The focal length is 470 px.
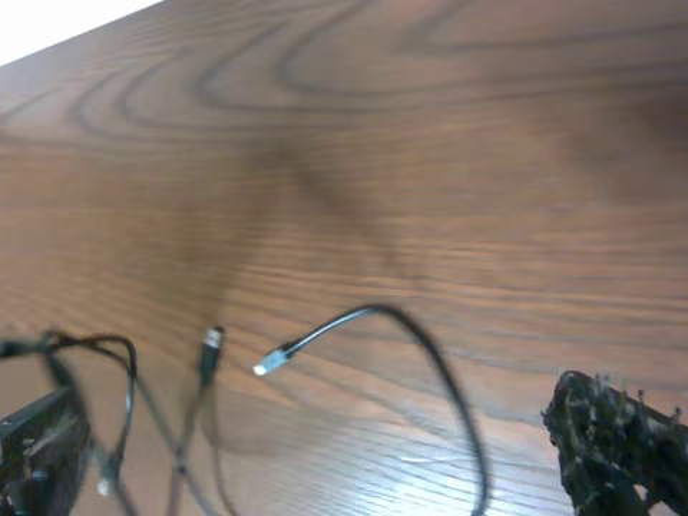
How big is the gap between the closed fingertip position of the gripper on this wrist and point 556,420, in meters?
0.051

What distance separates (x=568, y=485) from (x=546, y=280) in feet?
0.563

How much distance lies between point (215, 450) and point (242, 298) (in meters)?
0.114

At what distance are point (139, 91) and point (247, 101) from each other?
5.83 inches

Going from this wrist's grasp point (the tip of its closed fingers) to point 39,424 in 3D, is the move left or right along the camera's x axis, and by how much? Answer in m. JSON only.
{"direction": "left", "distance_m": 0.044}

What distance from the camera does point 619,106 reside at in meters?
0.246

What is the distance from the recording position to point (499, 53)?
0.914 ft

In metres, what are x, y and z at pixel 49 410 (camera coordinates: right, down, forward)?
(-0.053, 0.027, 0.079)

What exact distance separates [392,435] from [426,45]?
0.797ft

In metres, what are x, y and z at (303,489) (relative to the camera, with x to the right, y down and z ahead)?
(-0.027, 0.149, 0.298)

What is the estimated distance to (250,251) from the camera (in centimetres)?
34.7

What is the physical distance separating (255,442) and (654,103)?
1.003 ft

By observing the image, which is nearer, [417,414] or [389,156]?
[417,414]

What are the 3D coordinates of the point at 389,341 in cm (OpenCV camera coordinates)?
(2.7, 5.1, 28.5)

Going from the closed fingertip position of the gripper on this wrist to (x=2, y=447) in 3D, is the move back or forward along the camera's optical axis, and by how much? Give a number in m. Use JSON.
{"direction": "back", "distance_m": 0.029}

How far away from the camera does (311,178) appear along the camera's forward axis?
12.98 inches

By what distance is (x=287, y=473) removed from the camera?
0.305m

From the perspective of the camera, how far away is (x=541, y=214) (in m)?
0.256

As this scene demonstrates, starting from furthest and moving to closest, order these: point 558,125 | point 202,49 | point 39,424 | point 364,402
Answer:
1. point 202,49
2. point 364,402
3. point 558,125
4. point 39,424

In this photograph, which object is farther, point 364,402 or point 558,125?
point 364,402

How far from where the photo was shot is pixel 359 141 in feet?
1.034

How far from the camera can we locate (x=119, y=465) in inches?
15.05

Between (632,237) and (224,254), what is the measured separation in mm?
264

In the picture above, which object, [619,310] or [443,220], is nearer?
[619,310]

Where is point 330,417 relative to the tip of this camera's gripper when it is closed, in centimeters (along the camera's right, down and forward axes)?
(-0.1, 6.7, 20.1)

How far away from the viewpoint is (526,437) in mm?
243

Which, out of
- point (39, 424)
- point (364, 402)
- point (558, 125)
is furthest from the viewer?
point (364, 402)
